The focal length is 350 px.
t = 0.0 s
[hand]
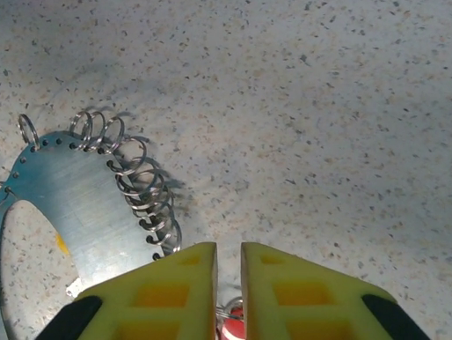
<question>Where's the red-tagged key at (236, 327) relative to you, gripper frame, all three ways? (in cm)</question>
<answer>right 0 centimeters / down 9 centimeters / forward 4 centimeters</answer>
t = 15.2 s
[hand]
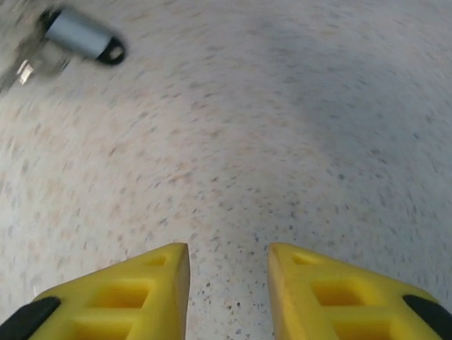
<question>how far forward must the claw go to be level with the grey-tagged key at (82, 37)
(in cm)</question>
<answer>13 centimeters</answer>
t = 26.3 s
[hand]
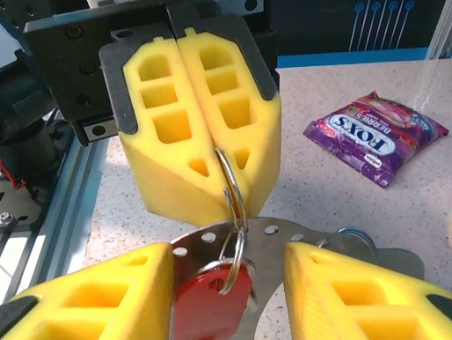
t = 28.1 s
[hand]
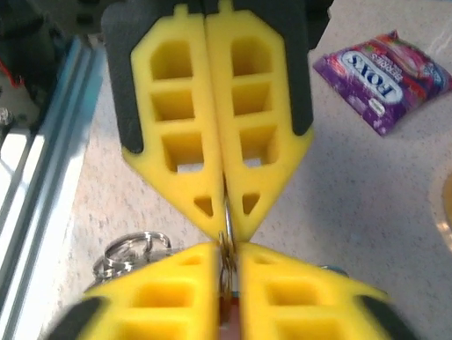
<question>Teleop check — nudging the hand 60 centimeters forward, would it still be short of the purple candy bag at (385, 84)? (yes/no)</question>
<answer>no</answer>
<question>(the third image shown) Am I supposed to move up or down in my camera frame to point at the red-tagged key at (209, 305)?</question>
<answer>down</answer>
